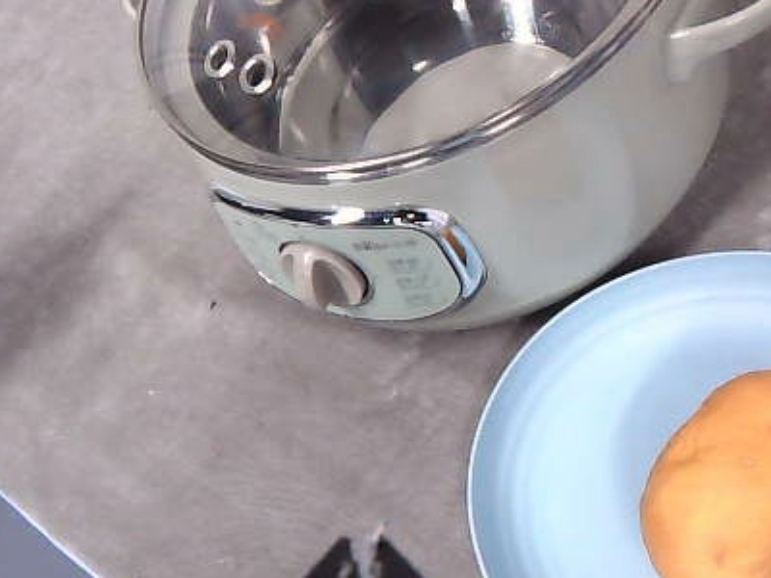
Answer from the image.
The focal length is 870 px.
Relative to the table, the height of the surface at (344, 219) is 117 millimeters.
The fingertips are 241 millimeters off the table.
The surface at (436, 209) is 111 millimeters above the table.
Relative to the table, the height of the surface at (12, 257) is 0 millimeters.
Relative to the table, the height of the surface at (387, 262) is 92 millimeters.
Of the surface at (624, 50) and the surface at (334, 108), the surface at (334, 108) is lower.
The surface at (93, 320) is 0 millimeters above the table.
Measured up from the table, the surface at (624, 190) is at 70 millimeters.
